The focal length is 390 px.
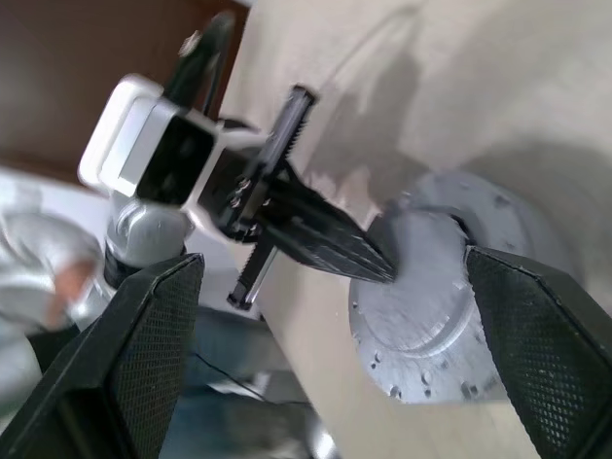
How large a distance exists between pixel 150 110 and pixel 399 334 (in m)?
0.130

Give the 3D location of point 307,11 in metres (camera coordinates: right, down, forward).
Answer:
(0.002, -0.234, 0.408)

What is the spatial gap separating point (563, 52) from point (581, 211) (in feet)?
0.229

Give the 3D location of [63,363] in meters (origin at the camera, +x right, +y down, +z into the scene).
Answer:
(-0.039, 0.022, 0.061)

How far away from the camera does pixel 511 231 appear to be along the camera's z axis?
5.17 inches

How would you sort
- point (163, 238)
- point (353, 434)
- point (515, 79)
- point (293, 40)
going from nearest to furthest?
point (515, 79)
point (353, 434)
point (163, 238)
point (293, 40)

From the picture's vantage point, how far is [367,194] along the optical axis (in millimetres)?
257

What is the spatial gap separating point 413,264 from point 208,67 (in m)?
0.117

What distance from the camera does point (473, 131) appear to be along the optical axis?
193mm

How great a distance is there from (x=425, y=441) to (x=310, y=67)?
32.3 cm

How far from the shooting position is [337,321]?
25.8cm

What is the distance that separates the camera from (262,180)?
18.2 cm

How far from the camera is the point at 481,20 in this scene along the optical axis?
0.201m

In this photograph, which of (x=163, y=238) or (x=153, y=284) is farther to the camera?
(x=163, y=238)

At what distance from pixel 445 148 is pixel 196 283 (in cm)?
16.2

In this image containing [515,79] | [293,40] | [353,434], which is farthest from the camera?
[293,40]

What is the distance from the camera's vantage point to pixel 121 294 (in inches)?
2.87

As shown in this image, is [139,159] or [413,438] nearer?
[139,159]

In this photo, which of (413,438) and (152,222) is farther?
(152,222)

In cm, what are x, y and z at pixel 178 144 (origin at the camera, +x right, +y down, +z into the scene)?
(-5.3, -3.6, 15.9)

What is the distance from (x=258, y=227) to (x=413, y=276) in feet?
0.262

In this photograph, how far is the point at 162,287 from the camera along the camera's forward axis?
0.249 feet

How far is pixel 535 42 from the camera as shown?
173 mm
